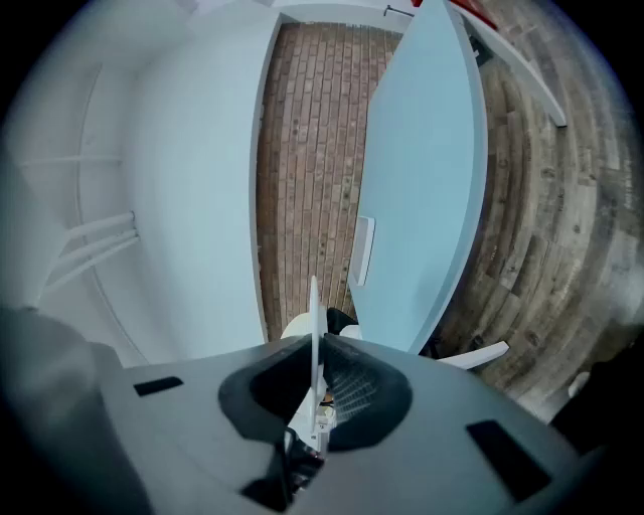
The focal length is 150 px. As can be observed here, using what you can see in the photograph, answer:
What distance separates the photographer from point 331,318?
40.47 inches

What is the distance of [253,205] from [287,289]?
2.240 ft

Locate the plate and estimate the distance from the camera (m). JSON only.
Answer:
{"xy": [313, 313], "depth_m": 0.108}

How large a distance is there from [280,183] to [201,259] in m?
0.810

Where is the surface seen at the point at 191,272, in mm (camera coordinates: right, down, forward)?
(-1067, 95, 1022)

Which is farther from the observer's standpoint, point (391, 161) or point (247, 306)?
point (247, 306)

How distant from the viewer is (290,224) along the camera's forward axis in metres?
1.018

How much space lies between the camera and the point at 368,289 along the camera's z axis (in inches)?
25.01

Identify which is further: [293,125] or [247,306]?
[247,306]

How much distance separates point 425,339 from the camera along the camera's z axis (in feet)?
0.901

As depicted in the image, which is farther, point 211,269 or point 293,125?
point 211,269

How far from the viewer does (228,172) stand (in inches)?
30.36

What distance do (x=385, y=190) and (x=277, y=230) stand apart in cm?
76.5

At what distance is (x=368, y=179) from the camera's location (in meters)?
0.724

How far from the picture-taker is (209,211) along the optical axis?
2.816 feet

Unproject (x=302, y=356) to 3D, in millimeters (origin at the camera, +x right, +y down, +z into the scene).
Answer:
(-12, 59, 83)

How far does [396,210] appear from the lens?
1.374ft

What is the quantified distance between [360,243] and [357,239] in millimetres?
85
